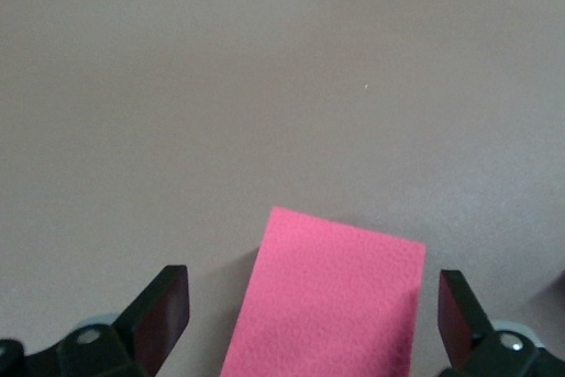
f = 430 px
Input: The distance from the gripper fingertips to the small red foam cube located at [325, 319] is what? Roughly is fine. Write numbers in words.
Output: two centimetres
